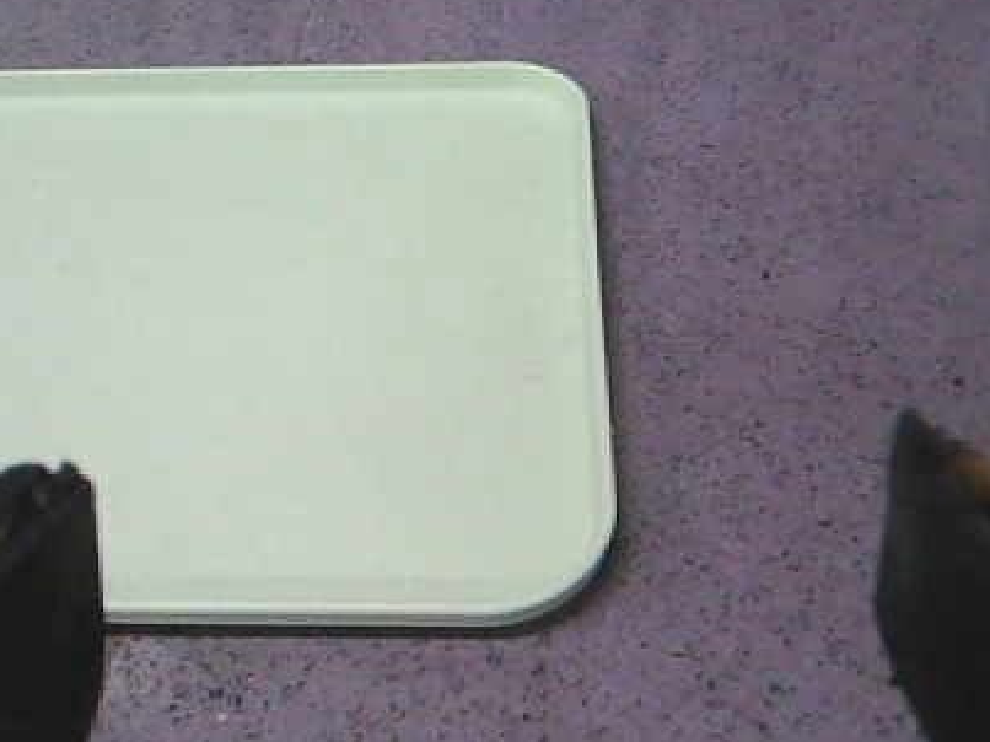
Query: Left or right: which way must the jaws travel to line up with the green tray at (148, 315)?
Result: Left, as far as I can tell.
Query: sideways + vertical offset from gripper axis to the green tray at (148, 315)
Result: Go 4.2 inches to the left and 4.1 inches down.
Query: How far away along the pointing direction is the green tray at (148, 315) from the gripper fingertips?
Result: About 10.5 inches, forward only.
